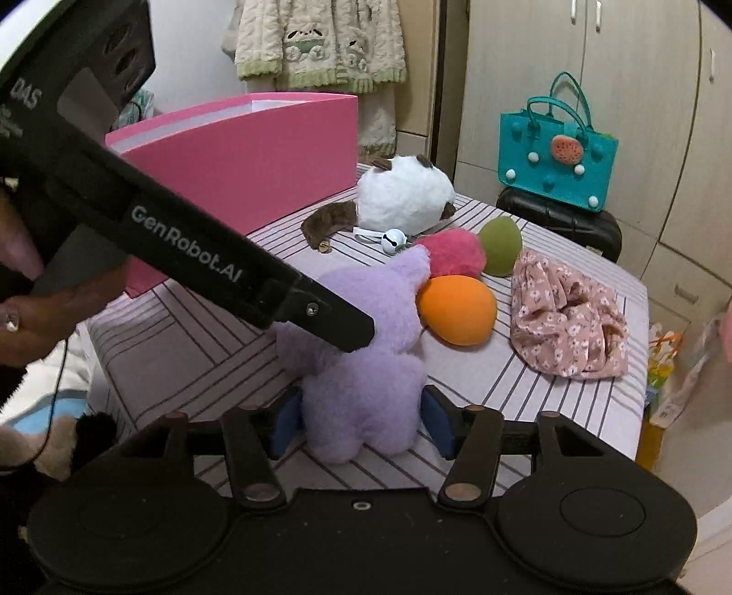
<question>Locate a pink box and estimate the distance from the camera (mm). It may not be in the frame, in which case answer n/a.</question>
<answer>(238,151), 238 mm</answer>
<question>What's the spatial distance between the point at (510,49) and the point at (164,378)? [mm]</question>
<answer>1076 mm</answer>
<question>Which has the larger distance to the camera, the point at (167,137) or the green ball? It may not be in the frame, in which case answer n/a.</question>
<answer>the green ball</answer>
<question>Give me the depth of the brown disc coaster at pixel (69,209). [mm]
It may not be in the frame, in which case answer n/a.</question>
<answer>n/a</answer>
<question>which of the point at (364,384) and the point at (630,175) does the camera see from farther away</question>
<answer>the point at (630,175)</answer>
